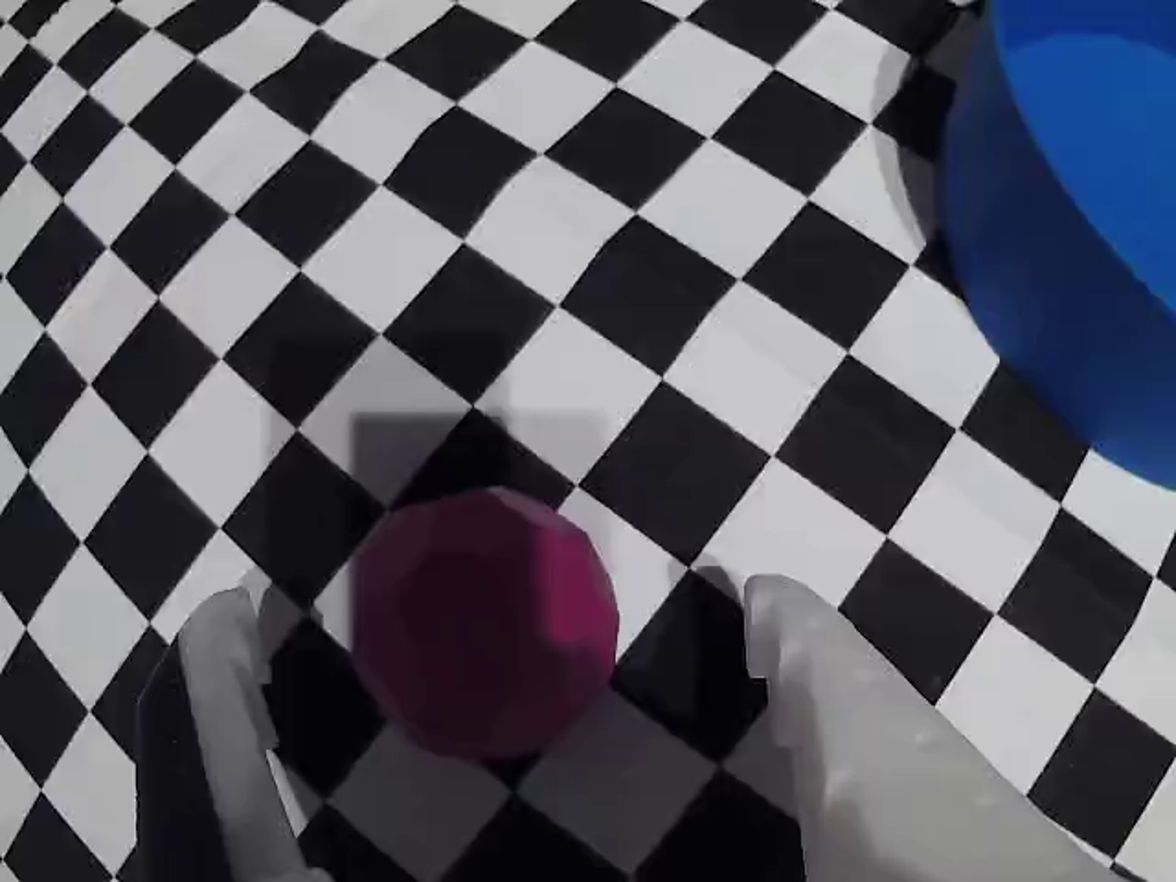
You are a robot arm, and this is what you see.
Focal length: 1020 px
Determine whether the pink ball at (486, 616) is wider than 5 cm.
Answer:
no
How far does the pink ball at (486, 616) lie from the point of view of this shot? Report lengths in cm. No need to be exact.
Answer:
11
